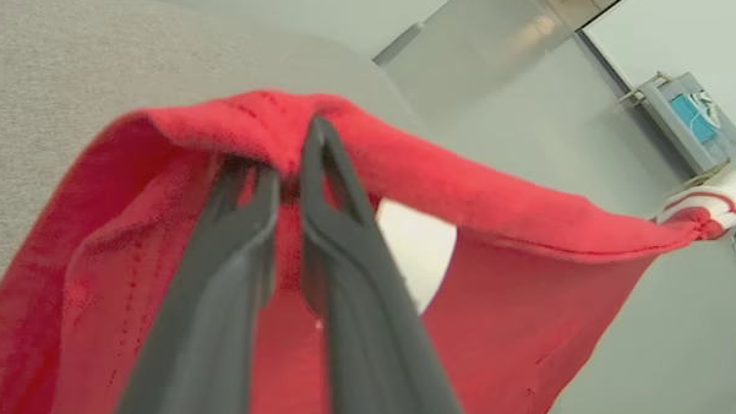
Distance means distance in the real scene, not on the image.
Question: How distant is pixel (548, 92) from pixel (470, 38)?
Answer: about 0.57 metres

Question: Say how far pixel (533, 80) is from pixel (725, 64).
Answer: about 1.36 metres

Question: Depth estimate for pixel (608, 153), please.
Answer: about 3.15 metres

